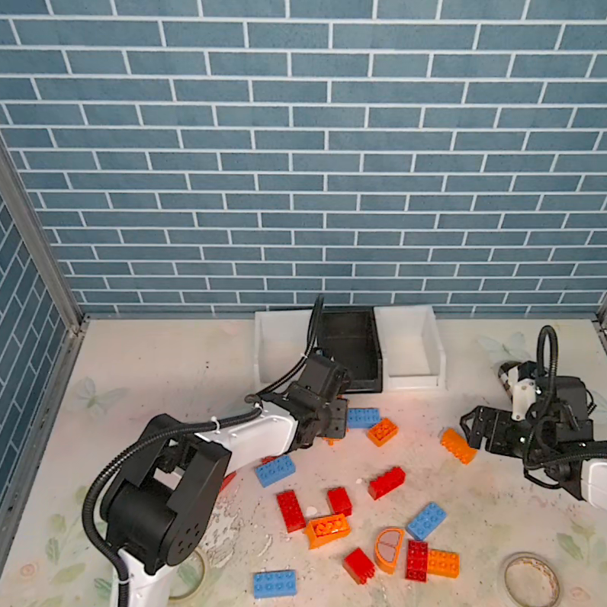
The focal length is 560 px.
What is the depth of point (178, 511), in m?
0.54
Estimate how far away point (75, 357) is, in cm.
117.4
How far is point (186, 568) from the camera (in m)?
0.89
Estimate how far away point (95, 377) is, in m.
1.13
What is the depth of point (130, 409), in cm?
108.7
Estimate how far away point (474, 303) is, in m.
1.25
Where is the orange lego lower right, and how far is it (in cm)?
(445, 563), 87.0 cm
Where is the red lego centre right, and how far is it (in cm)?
(389, 482), 96.3 cm
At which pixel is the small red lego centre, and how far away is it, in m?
(338, 499), 0.934 m
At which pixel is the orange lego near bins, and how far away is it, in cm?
(381, 433), 103.0 cm
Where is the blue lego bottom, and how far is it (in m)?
(283, 582), 0.851 m
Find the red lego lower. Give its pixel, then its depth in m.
(361, 567), 0.866 m
